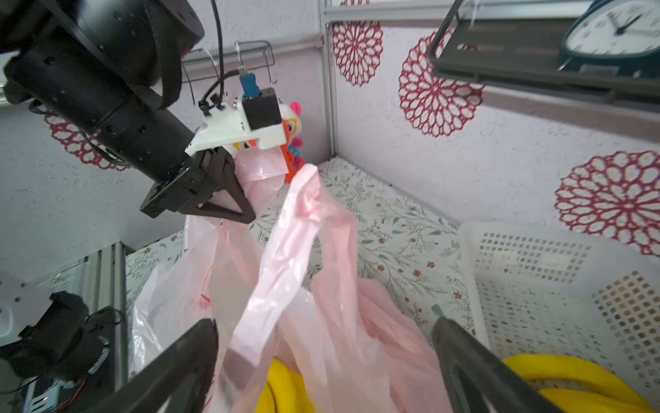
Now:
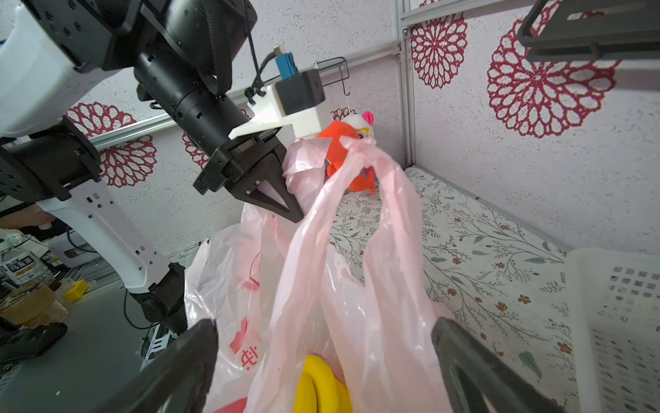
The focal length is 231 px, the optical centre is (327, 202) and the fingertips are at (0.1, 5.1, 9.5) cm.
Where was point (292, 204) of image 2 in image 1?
[246, 208]
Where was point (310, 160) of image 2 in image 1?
[274, 168]
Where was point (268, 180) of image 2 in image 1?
[228, 189]
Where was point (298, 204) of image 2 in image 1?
[250, 205]
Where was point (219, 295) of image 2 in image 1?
[175, 319]
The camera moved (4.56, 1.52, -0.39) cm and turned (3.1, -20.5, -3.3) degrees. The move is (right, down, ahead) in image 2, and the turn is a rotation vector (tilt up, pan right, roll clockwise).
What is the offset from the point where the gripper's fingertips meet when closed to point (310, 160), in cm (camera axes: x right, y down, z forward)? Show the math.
Same point in image 1: (274, 168)
Lens distortion: small
Corrected for the turn = (274, 168) rotated by (-3.1, 20.5, 3.3) degrees = (359, 181)
Shift in x = 359 − 310 = 49 px
Pixels from centre = 359 − 327 = 32 px
Depth = (focal length × move right − pixels from centre × move ahead) / shift = (231 × 4.56 − 32 × (-0.39)) / 49 = (1053.36 − (-12.48)) / 49 = 1065.84 / 49 = 21.8 cm
Right of the camera ≈ -1.5 cm
Down from the camera ≈ -3.7 cm
From the fingertips = (right, down, depth) − fingertips = (-1.5, -3.7, 21.8) − (0.1, 5.1, 9.5) = (-1.6, -8.8, 12.3) cm
Between the fingers? no
